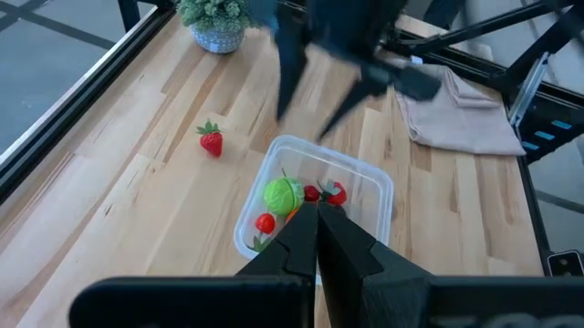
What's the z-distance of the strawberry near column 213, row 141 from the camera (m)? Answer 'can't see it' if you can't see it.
0.430
